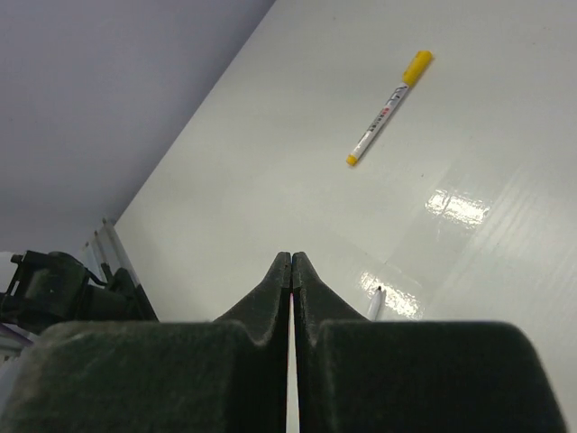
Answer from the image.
Question: Estimate how far the point at [147, 376] lies from the point at [348, 28] in the physical scene. Round it. Don't use digits.
Answer: fifty-four centimetres

Question: Depth of the point at [348, 28] from the viewer? Round it. Don't use digits.
Answer: forty-nine centimetres

Question: What's the depth to the point at [81, 363]? Round it. Don't use digits.
Answer: three centimetres

Question: Quick one: depth of the point at [147, 376]? Round it. Don't use digits.
Answer: three centimetres

Question: What's the depth of the point at [89, 213] in this frame? Round it. Don't use digits.
Answer: sixty-eight centimetres

Question: what is distance of the point at [376, 225] to the camera
Round it. Don't use digits.
Answer: thirty-one centimetres

